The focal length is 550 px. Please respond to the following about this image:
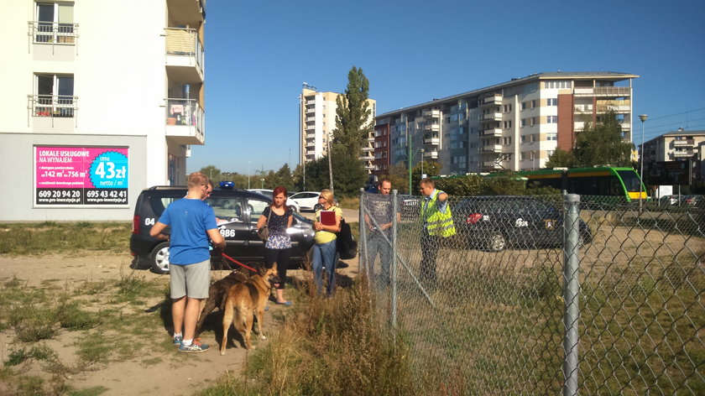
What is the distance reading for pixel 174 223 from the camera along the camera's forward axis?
562 centimetres

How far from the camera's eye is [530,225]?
278 cm

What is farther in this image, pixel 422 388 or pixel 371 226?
pixel 371 226

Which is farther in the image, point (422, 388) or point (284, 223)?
point (284, 223)

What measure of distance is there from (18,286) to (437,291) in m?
8.23

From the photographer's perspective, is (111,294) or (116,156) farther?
(116,156)

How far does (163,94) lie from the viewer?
2497cm

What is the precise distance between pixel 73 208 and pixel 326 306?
69.1 ft

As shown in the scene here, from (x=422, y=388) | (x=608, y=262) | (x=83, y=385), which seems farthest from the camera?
(x=83, y=385)

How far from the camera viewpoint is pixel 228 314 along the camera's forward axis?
5.69m

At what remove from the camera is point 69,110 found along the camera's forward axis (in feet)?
78.9

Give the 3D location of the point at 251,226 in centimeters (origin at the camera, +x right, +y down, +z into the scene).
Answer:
(-201, 58, 1102)

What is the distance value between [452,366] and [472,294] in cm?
53

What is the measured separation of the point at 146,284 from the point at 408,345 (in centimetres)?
665

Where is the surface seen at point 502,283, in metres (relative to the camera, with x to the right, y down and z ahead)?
(0.81, 0.46, 3.00)

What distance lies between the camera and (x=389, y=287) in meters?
5.56

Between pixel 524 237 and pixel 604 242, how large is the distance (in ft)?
1.65

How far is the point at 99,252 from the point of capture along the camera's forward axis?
14.2 metres

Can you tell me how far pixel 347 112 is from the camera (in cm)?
6362

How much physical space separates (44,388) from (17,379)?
0.42 metres

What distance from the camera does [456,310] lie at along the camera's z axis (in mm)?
3580

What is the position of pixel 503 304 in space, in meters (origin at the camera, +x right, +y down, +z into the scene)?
(0.85, 0.60, 3.10)

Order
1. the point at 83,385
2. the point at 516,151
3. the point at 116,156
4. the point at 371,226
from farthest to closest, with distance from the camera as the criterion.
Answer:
the point at 516,151
the point at 116,156
the point at 371,226
the point at 83,385
